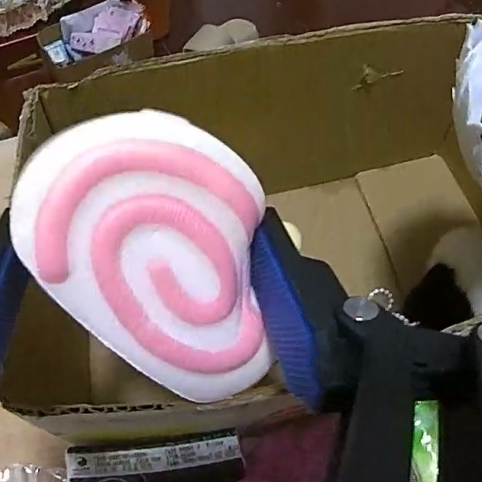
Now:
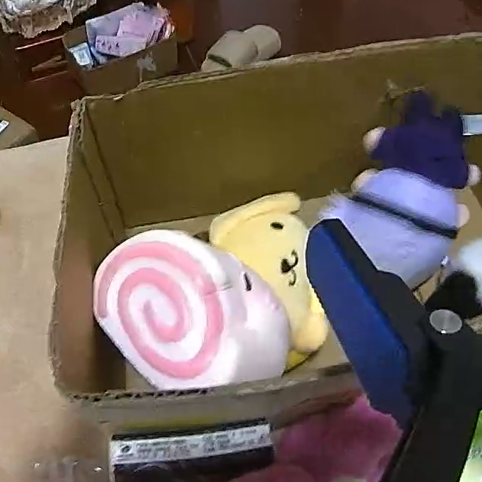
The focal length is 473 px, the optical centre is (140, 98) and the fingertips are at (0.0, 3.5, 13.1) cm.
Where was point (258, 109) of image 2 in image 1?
[224, 97]
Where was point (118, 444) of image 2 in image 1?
[74, 458]
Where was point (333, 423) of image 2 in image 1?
[305, 435]
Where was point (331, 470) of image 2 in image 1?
out of view
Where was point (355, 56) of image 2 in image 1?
[327, 38]
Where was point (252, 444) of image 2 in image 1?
[219, 456]
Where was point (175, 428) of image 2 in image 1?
[134, 440]
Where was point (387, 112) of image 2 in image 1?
[363, 99]
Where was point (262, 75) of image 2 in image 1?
[226, 59]
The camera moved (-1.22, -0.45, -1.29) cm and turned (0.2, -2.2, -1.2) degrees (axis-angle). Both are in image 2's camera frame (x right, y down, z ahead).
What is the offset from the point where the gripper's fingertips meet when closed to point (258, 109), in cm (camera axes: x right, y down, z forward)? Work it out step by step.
Match in image 1: (224, 97)
Lens distortion: too large to triangulate
Depth ≈ 23.5 cm
Right of the camera = (x - centre x) × depth / focal length = (258 - 140) × 23.5 / 473 = 5.9 cm
Down from the camera = (y - centre y) × depth / focal length = (109 - 98) × 23.5 / 473 = 0.5 cm
Offset = (right, down, depth) - fingertips = (5.9, 0.5, 23.5) - (0.0, 3.5, 13.1) = (5.9, -3.0, 10.4) cm
Would closing now pinch that exact spot? no
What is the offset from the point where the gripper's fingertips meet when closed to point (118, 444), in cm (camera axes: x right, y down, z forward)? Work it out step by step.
Match in image 1: (74, 458)
Lens distortion: too large to triangulate
Depth ≈ 14.5 cm
Right of the camera ≈ -0.8 cm
Down from the camera ≈ 13.3 cm
Offset = (right, down, depth) - fingertips = (-0.8, 13.3, 14.5) - (0.0, 3.5, 13.1) = (-0.8, 9.8, 1.4) cm
Would closing now pinch that exact spot? no
